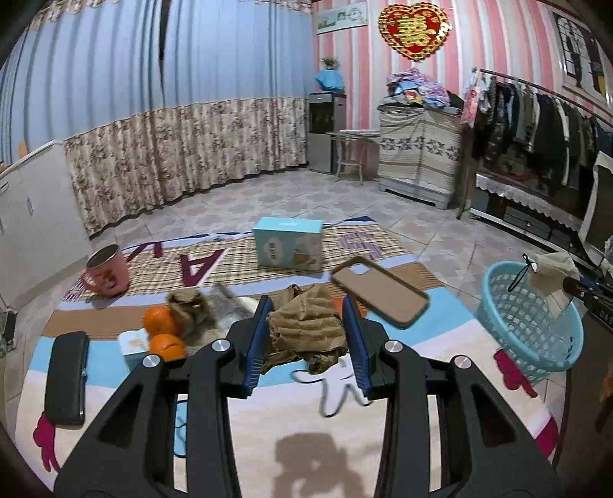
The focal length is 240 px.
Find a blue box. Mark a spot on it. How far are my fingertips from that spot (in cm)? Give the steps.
Where the fingertips would meet: at (305, 305), depth ≈ 13.1 cm
Blue box: at (286, 243), depth ≈ 36.8 cm
Forward = object depth - fingertip depth = 36.8 - 13.1 = 23.7 cm
Right of the fingertips ≈ -3.0 cm
Down from the fingertips ≈ -3.6 cm
Total distance = sqrt(forward^2 + right^2 + down^2) = sqrt(23.7^2 + (-3.0)^2 + (-3.6)^2) = 24.2 cm
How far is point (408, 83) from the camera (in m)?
1.619
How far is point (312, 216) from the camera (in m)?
1.715
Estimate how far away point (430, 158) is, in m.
1.753
